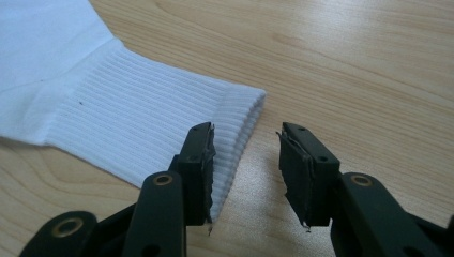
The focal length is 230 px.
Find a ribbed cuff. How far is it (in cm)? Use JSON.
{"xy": [133, 107], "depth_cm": 13.7}
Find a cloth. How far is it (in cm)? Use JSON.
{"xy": [96, 102], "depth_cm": 13.9}
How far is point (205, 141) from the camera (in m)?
0.082
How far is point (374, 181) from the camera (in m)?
0.067
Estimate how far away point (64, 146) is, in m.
0.128
